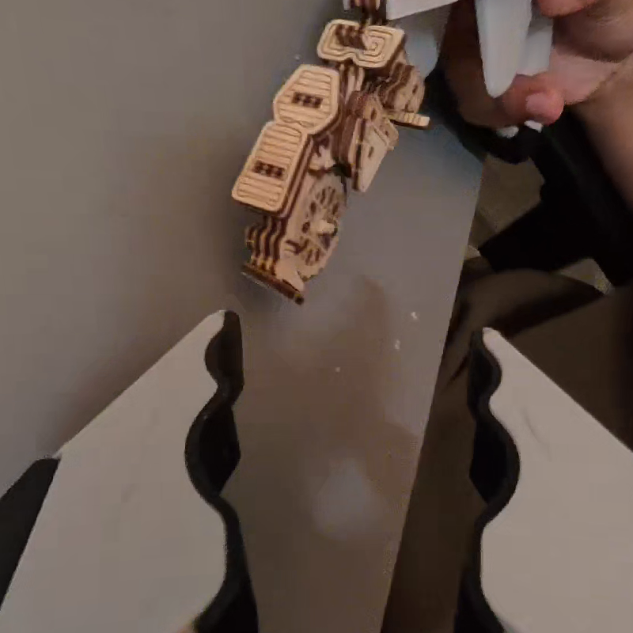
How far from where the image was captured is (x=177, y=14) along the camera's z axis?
22.1 cm

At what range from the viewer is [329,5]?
0.282m

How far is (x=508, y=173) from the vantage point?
5.086 ft

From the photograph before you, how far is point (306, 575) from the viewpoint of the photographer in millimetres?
193

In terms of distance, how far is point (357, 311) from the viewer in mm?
244

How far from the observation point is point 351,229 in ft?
0.838

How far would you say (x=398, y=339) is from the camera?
257 mm

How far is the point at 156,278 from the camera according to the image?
0.187m
